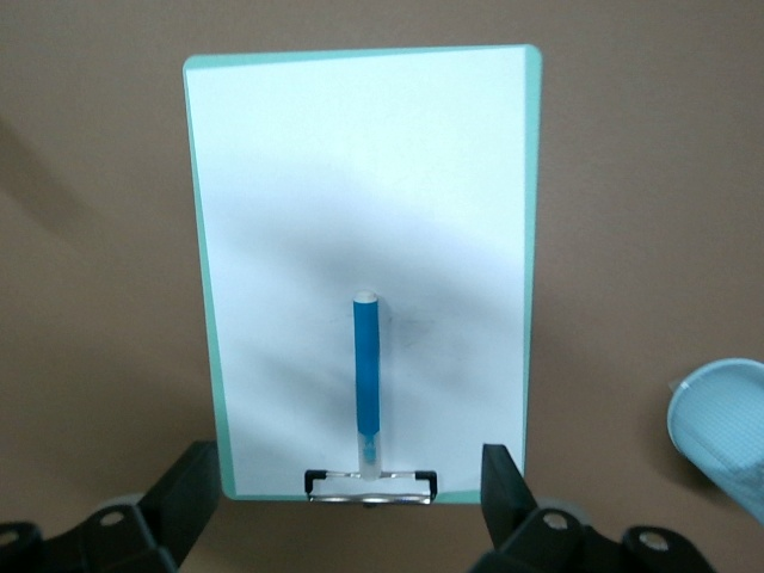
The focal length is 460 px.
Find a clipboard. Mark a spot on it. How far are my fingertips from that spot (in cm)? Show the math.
Where the fingertips would meet: pixel (354, 456), depth ≈ 16.4 cm
Clipboard: pixel (357, 179), depth ≈ 29.8 cm
Ahead = object depth − fingertip depth = 29.8 − 16.4 = 13.4 cm
Right of the fingertips ≈ -0.7 cm
Down from the fingertips ≈ -13.0 cm
Straight-line distance = √(ahead² + right² + down²) = √(13.4² + (-0.7)² + (-13.0)²) = 18.7 cm
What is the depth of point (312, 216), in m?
0.304
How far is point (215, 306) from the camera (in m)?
0.319
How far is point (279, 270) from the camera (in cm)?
31.1
